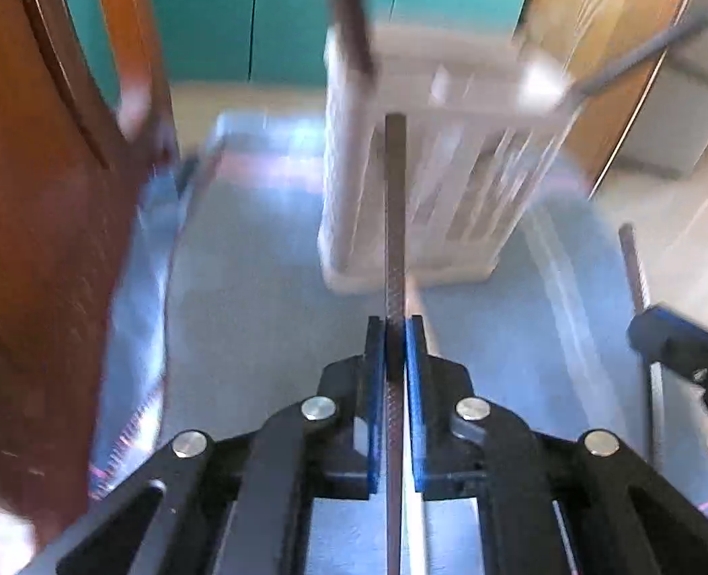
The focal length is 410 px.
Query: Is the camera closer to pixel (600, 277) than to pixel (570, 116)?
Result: nope
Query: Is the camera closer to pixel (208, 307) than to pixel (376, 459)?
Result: nope
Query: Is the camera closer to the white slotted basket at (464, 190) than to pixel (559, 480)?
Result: nope
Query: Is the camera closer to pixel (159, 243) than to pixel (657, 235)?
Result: yep
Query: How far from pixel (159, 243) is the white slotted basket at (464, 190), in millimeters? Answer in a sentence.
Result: The direct distance between the white slotted basket at (464, 190) and pixel (159, 243) works out to 221 mm.
